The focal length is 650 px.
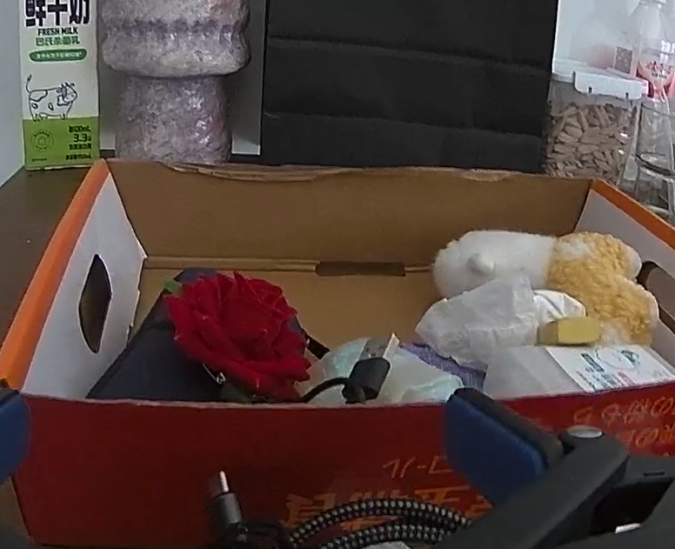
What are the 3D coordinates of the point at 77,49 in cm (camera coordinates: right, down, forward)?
(-22.3, -19.7, 51.0)

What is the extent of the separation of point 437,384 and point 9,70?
1.937ft

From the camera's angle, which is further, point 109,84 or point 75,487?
point 109,84

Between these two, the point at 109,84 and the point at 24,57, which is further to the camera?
the point at 109,84

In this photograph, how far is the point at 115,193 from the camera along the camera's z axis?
36.0cm

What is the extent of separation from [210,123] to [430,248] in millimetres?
245

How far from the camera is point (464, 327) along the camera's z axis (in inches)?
11.79

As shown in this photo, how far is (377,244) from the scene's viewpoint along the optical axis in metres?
0.41

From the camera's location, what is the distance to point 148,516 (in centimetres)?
19.0

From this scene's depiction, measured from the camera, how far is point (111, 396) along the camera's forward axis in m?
0.21

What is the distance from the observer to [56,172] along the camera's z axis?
54.2cm

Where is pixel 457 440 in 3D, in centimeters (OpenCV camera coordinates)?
(2.6, 3.5, 13.4)

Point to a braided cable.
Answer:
(360, 511)

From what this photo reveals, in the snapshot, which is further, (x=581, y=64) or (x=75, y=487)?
(x=581, y=64)

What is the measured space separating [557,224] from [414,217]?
0.11 metres

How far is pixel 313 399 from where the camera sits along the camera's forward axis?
218 millimetres

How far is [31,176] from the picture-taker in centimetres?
52.9

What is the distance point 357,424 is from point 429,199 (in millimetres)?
246
